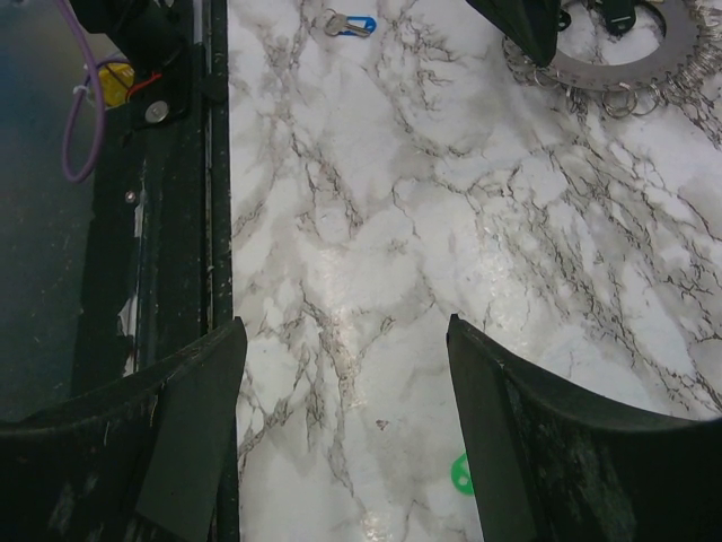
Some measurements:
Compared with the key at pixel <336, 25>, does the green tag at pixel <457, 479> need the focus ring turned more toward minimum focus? yes
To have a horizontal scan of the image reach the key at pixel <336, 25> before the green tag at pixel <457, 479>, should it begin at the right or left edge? left
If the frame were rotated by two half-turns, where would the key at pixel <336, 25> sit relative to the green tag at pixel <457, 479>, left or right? left
